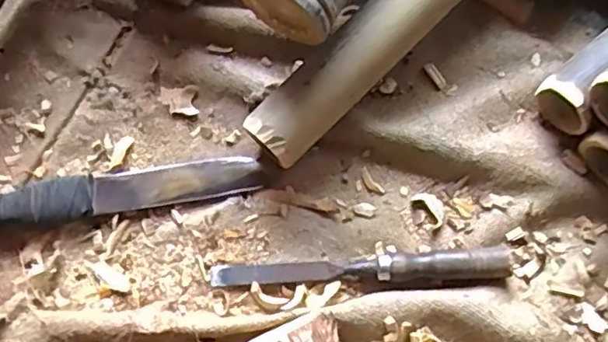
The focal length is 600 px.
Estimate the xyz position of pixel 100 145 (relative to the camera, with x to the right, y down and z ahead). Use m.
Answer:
(-0.177, -0.022, 0.525)

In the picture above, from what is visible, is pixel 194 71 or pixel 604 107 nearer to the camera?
pixel 604 107

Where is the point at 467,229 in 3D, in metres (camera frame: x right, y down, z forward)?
(0.138, 0.050, 0.509)

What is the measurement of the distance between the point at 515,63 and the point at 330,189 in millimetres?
202

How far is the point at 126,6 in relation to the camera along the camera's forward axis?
21.39 inches

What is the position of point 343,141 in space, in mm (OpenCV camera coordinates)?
(34, -25, 517)

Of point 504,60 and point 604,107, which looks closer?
point 604,107

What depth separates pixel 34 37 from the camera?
1.786 feet

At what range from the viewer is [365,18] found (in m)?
0.482

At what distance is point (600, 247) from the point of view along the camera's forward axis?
50.1 centimetres

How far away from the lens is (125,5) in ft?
1.782

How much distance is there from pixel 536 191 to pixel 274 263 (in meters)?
0.228

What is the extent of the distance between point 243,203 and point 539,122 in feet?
0.877

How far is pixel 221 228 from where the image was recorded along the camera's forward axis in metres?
0.511

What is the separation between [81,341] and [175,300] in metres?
0.079

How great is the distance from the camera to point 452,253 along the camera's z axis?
492 mm

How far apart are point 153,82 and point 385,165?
0.218 metres

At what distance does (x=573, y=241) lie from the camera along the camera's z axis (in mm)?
505

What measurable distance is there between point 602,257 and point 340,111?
0.247 meters

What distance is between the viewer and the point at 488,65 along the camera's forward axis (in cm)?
53.9
